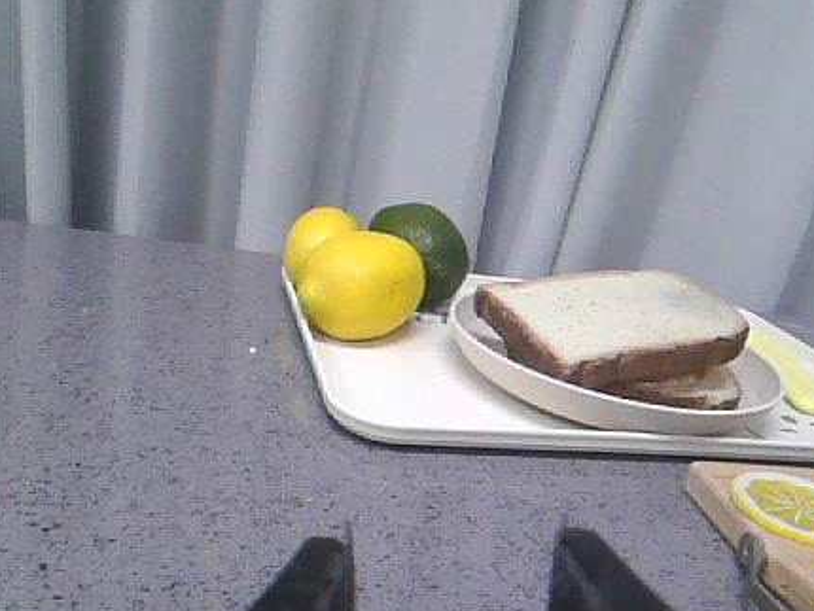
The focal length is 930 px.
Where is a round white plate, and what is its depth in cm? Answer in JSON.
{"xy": [587, 407], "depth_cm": 46.7}
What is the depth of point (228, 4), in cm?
65.3
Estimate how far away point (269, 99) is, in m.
0.657
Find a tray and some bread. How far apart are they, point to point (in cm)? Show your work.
Tray: pixel (402, 388), depth ≈ 50.1 cm
Bread: pixel (604, 328), depth ≈ 51.6 cm
Gap across the image ≈ 11.7 cm
Depth gap = 51.6 - 50.1 = 1.5 cm
Distance = √(gap across the image² + depth gap²) = √(11.7² + 1.5²) = 11.8 cm
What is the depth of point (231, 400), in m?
0.449
